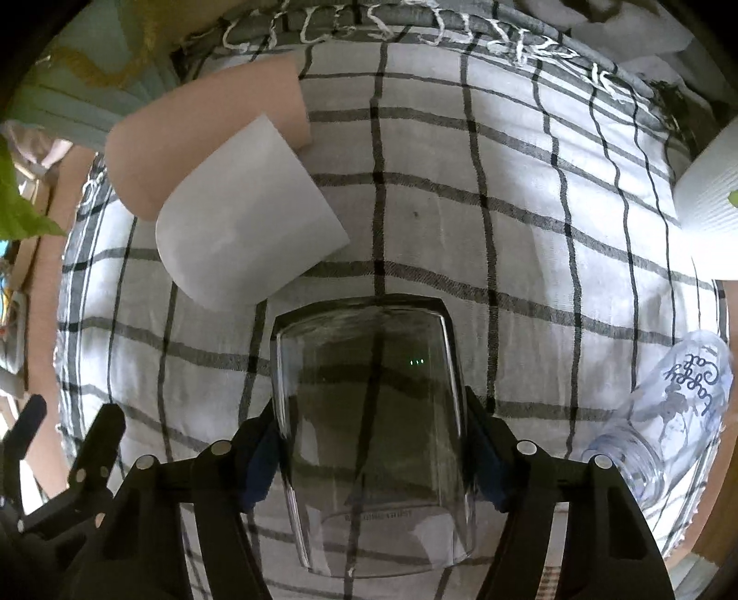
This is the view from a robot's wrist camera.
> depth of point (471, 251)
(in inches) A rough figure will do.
5 inches.
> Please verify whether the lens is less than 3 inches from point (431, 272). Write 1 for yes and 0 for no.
0
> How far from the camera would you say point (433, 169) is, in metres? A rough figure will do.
0.14 metres.
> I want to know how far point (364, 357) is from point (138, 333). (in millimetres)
157 millimetres.
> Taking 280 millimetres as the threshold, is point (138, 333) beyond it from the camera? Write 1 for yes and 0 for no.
0
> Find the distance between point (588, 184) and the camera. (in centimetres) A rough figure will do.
14 centimetres.
